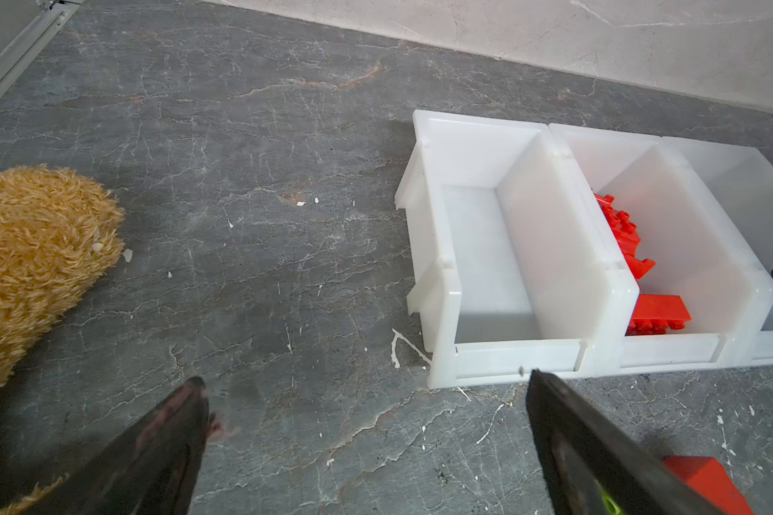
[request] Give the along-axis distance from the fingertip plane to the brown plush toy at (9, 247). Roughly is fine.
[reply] To be level with the brown plush toy at (9, 247), the gripper must still advance 7 cm.
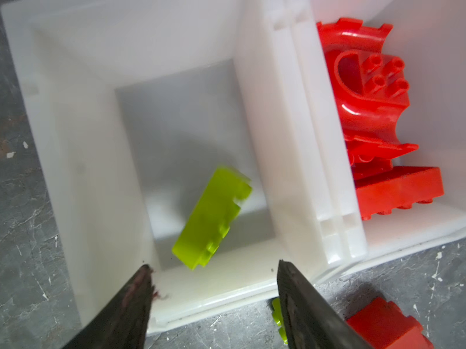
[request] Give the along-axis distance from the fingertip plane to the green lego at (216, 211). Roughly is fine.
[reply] To be level with the green lego at (216, 211), the gripper must still advance 4 cm.
